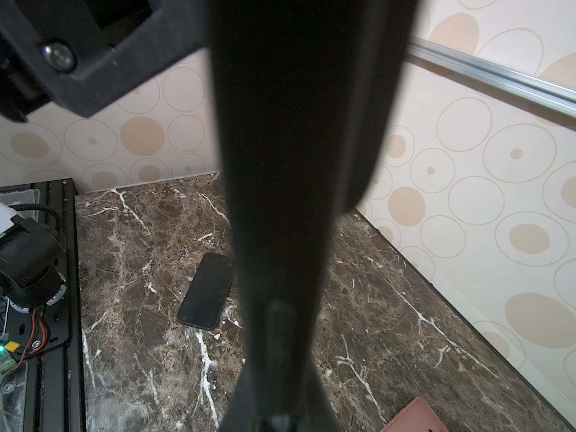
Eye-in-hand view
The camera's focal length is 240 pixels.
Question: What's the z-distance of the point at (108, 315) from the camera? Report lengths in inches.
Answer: 16.0 in

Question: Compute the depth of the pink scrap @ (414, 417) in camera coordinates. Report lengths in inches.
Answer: 16.2 in

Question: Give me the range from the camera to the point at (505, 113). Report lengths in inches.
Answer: 18.9 in

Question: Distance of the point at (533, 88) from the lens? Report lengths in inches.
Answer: 16.6 in

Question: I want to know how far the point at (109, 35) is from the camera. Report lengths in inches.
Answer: 3.0 in

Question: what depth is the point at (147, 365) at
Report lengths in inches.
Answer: 14.6 in

